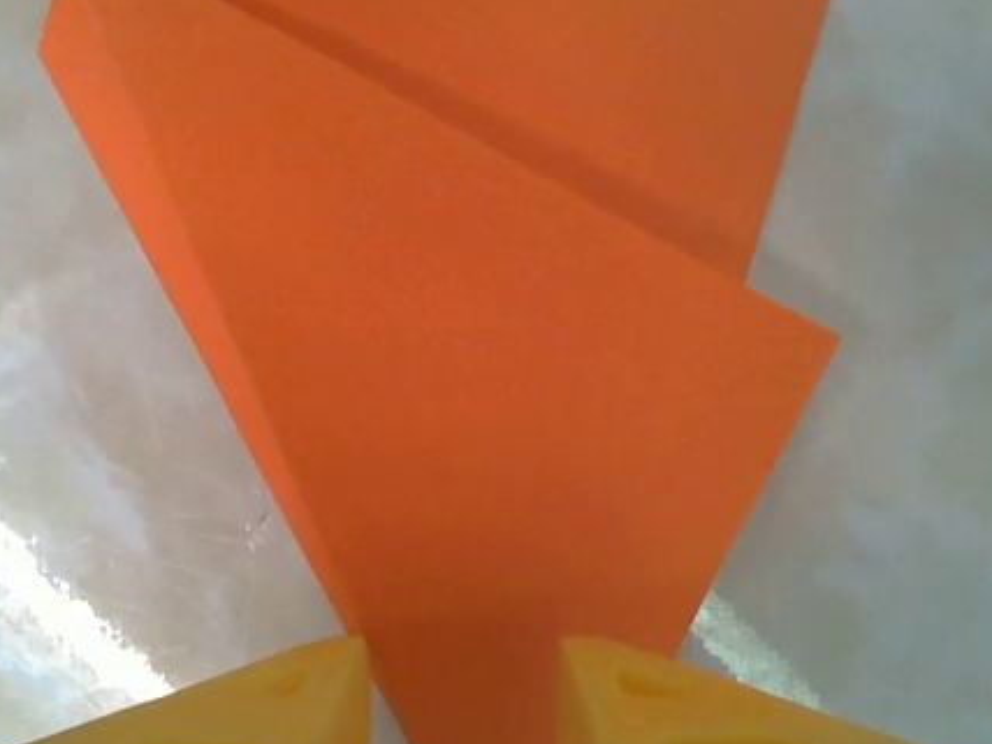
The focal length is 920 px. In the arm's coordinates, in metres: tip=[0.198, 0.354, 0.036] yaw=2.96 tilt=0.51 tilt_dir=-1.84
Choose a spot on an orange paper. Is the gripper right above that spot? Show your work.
Orange paper: pixel (429, 105)
Going straight down, the gripper lands at: (455, 624)
Offset right in the picture ≈ -0.003 m
Offset up in the picture ≈ 0.068 m
Picture right, in the arm's axes = (cos(yaw), sin(yaw)) = (cos(2.96), sin(2.96)) = (-0.984, 0.181)
Picture up, in the arm's axes = (-sin(yaw), cos(yaw)) = (-0.181, -0.984)
Move = offset right × picture right + offset up × picture up = -0.003 × (-0.984, 0.181) + 0.068 × (-0.181, -0.984) = (-0.009, -0.067) m
New position = tip + move = (0.198, 0.354) + (-0.009, -0.067) = (0.189, 0.287) m
Length of the move = √((-0.009)² + (-0.067)²) = 0.068 m
Lined up (within 0.02 m)? 0.068 ≥ 0.02, so no
